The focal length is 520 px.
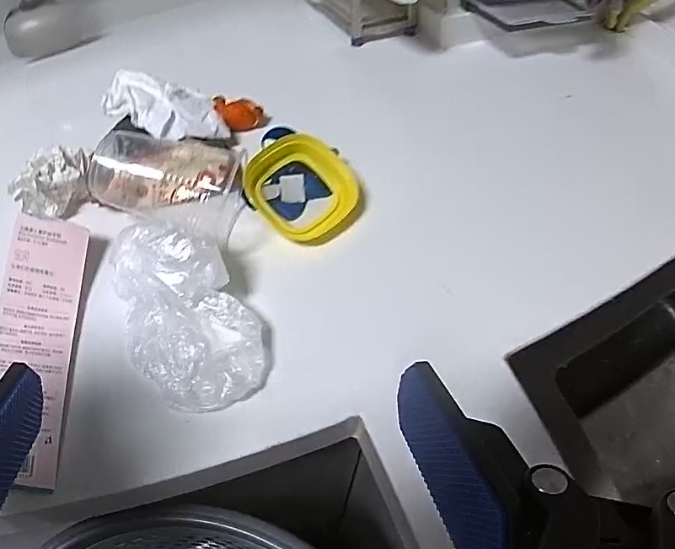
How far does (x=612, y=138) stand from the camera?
1.433ft

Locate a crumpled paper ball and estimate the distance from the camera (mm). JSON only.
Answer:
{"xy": [49, 180], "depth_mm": 334}

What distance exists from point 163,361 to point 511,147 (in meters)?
0.33

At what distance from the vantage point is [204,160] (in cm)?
35.9

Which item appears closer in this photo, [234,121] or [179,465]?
[179,465]

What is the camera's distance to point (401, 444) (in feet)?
0.89

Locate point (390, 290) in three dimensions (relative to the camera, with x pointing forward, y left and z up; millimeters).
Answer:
(332, -34, -10)

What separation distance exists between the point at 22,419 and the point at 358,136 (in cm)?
37.2

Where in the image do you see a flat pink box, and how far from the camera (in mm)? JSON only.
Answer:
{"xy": [40, 319], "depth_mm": 293}

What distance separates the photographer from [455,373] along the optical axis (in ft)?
0.97

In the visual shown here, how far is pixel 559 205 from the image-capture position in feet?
1.25

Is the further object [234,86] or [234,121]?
[234,86]

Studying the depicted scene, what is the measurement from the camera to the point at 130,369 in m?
0.29

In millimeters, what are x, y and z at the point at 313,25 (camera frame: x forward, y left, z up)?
(556, 17, 288)

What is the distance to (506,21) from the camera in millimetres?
463

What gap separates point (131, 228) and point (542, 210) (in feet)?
1.01

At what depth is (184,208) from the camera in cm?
37.2

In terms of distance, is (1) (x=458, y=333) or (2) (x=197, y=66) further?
(2) (x=197, y=66)

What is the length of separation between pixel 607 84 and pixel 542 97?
10.8cm

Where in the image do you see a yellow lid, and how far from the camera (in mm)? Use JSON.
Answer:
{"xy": [301, 188], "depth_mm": 370}

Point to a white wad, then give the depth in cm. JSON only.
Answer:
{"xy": [158, 100], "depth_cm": 38.5}
